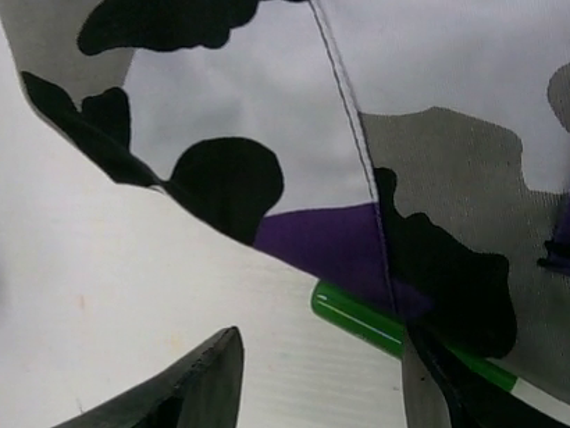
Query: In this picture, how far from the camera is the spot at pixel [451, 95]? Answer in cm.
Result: Approx. 11.7 cm
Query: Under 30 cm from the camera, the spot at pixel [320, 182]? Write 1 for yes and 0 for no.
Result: 1
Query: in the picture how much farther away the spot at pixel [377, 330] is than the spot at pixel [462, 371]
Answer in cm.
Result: Approx. 6.4 cm
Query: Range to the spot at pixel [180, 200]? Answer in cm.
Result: Approx. 16.8 cm
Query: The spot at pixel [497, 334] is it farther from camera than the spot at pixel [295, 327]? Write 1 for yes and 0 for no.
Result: 0
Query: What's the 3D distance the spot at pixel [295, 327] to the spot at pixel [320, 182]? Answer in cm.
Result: Approx. 7.8 cm
